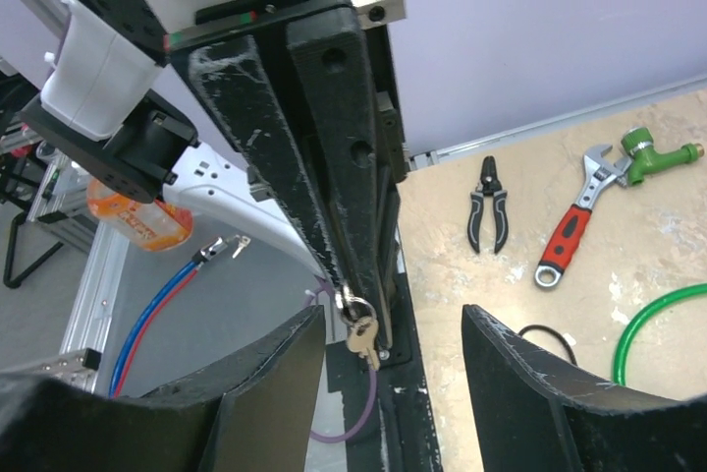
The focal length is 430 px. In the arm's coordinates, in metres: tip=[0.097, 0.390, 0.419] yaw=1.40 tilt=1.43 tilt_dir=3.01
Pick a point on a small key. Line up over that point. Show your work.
Small key: at (363, 329)
Where the gripper would land: (483, 470)
Offset right in the picture ~ -0.015 m
Offset up in the picture ~ 0.005 m
Picture right, in the arm's axes = (cos(yaw), sin(yaw)) = (cos(1.40), sin(1.40)) = (0.170, 0.985)
Picture up, in the arm's axes = (-sin(yaw), cos(yaw)) = (-0.985, 0.170)
Move = offset right * picture right + offset up * picture up = -0.015 * (0.170, 0.985) + 0.005 * (-0.985, 0.170) = (-0.007, -0.014) m
Goal = tip + move = (0.097, 0.390) + (-0.007, -0.014) = (0.090, 0.376) m
Distance to move = sqrt((-0.007)**2 + (-0.014)**2) = 0.016 m
Already lined up (within 0.02 m)? 0.016 < 0.02, so yes
